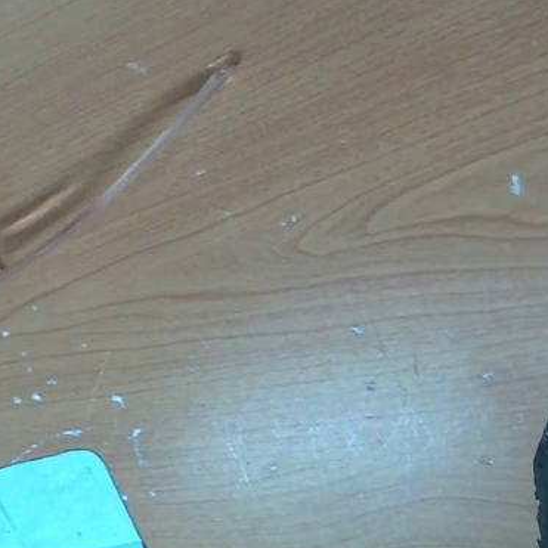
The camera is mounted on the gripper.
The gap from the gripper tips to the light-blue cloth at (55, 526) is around 252 millimetres.
